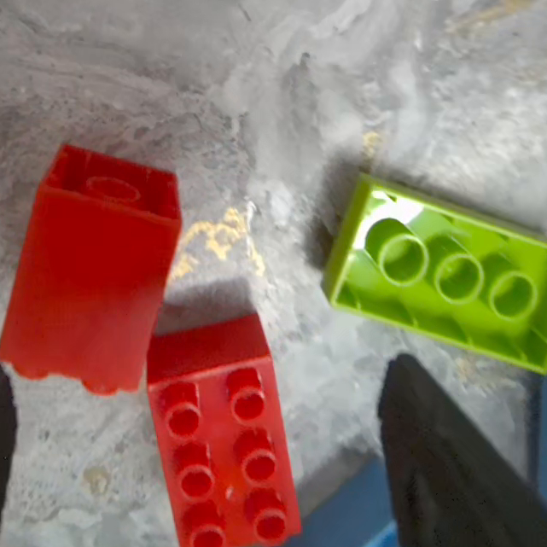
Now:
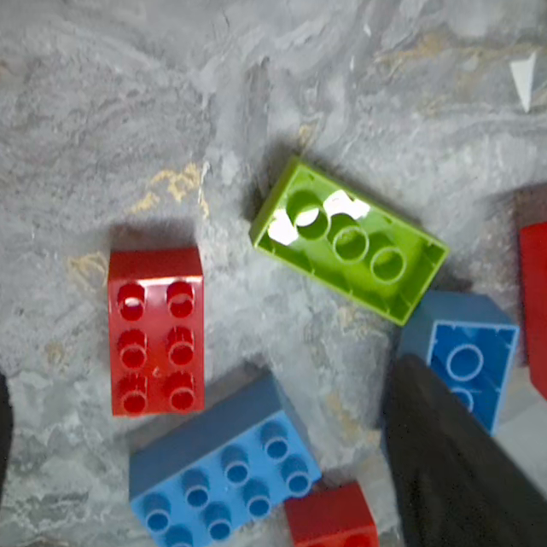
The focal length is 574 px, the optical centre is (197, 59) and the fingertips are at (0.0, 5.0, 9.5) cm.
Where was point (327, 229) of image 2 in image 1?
[424, 262]
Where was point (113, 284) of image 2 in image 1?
[156, 384]
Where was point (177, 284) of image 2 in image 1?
[238, 373]
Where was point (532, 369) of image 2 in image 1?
out of view
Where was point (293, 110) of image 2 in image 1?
[352, 115]
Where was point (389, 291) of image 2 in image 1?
[519, 329]
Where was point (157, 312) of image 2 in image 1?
[218, 414]
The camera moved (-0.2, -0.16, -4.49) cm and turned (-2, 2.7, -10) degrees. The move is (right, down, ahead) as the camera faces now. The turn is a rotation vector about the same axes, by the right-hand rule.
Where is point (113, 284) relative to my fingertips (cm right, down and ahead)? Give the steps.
Match in image 1: (156, 384)
Lens distortion: small
With the camera's turn undone = (156, 384) rotated by (2, -2.7, 10) degrees = (76, 346)
Parallax in y = 346 - 284 = 62 px
Pixels from centre = 346 - 59 = 287 px
Depth = (focal length × move down - pixels from centre × move ahead) / parallax = (574 × (-0.16) - 287 × (-4.49)) / 62 = (-91.84 - (-1288.63)) / 62 = 1196.79 / 62 = 19.3 cm
Right of the camera ≈ -2.8 cm
Down from the camera ≈ 7.1 cm
From the fingertips = (right, down, depth) - fingertips = (-2.8, 7.1, 19.3) - (0.0, 5.0, 9.5) = (-2.8, 2.1, 9.8) cm
Would the fingertips close on that exact spot? no
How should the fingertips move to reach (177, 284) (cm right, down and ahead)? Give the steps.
Match in image 1: (238, 373)
Lens distortion: small
With the camera's turn undone = (238, 373) rotated by (2, -2.7, 10) degrees = (158, 347)
Parallax in y = 347 - 284 = 63 px
Pixels from centre = 347 - 59 = 288 px
Depth = (focal length × move down - pixels from centre × move ahead) / parallax = (574 × (-0.16) - 288 × (-4.49)) / 63 = (-91.84 - (-1293.12)) / 63 = 1201.28 / 63 = 19.1 cm
Right of the camera ≈ -0.6 cm
Down from the camera ≈ 7.0 cm
From the fingertips = (right, down, depth) - fingertips = (-0.6, 7.0, 19.1) - (0.0, 5.0, 9.5) = (-0.6, 2.0, 9.6) cm
Would the fingertips close on that exact spot? no
